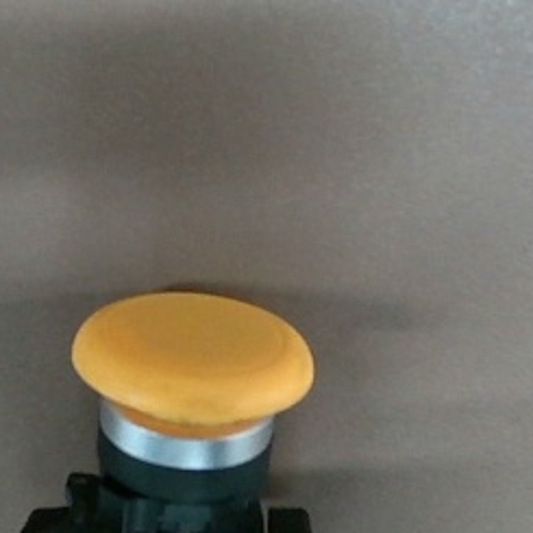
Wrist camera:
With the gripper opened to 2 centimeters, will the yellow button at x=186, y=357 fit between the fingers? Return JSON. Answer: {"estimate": false}
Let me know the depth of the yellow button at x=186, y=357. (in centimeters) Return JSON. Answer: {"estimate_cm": 13.5}
